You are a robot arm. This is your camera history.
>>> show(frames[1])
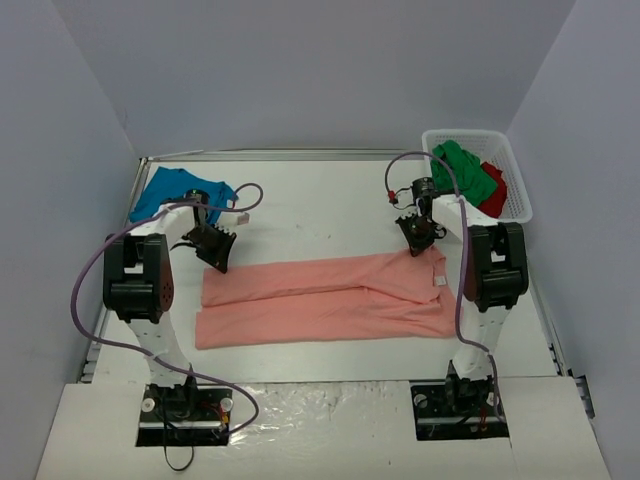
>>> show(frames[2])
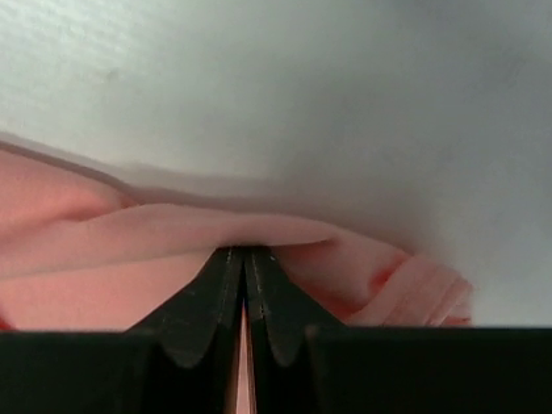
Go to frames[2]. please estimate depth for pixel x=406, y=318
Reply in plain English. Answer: It's about 6.3 inches away.
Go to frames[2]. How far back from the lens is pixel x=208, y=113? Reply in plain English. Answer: Pixel x=208, y=113 sits about 5.0 inches away.
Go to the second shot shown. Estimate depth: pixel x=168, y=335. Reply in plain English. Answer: 3.1 inches, roughly.
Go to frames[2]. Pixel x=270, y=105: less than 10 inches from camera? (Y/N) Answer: Y
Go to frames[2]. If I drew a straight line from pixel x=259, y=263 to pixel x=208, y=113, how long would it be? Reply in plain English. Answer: It comes to 1.5 inches.
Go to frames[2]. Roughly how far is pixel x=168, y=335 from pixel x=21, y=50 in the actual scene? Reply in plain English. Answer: That's roughly 3.0 inches.
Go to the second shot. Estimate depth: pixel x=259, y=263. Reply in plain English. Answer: Its depth is about 4.6 inches.
